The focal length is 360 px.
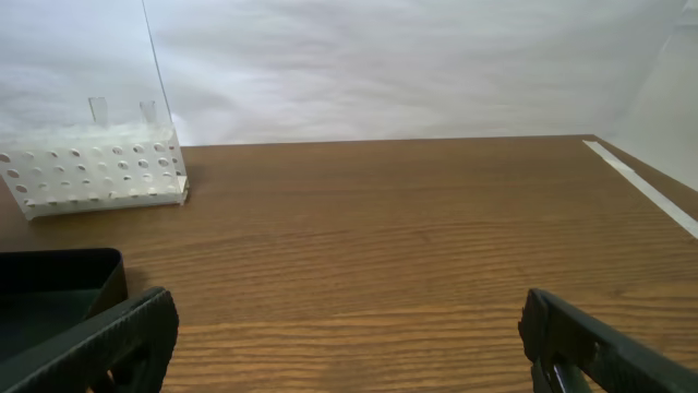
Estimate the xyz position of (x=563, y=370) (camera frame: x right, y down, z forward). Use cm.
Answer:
(5.0, 4.0, 8.2)

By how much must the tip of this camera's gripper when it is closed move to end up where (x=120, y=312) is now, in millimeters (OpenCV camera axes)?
(-52, -4, -18)

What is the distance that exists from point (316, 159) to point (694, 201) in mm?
540

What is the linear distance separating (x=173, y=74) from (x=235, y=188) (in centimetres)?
21.8

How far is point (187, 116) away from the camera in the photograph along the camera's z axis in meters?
0.58

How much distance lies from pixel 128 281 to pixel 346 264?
0.692 ft

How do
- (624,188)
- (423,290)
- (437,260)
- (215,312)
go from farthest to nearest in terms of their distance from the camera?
(624,188), (437,260), (423,290), (215,312)

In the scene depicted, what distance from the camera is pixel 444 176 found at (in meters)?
0.54

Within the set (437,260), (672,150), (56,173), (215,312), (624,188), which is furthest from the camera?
(672,150)

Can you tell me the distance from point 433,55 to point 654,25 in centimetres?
37.2

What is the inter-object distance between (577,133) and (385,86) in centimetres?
39.6

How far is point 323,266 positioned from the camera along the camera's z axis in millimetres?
364

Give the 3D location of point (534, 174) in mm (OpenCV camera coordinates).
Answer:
(287, -41, 548)

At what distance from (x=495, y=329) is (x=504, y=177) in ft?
0.97

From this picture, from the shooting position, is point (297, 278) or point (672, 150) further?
point (672, 150)

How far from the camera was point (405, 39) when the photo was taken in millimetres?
556

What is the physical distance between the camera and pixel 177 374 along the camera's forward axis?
10.25 inches

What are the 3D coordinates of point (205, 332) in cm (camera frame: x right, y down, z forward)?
(-11.9, 10.9, 29.3)

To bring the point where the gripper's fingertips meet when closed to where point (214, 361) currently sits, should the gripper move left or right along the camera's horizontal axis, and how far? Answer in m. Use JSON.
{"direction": "left", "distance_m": 0.104}

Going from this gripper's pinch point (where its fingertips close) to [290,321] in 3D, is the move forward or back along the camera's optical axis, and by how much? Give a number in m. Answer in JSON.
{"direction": "forward", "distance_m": 0.207}

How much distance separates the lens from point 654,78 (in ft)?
2.03

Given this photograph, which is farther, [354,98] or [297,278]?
[354,98]

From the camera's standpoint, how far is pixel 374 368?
26.9 centimetres

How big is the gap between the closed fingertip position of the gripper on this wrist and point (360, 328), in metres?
0.22

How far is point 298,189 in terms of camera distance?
49.2cm

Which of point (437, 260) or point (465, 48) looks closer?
point (437, 260)

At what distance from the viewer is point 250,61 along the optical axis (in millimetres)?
549
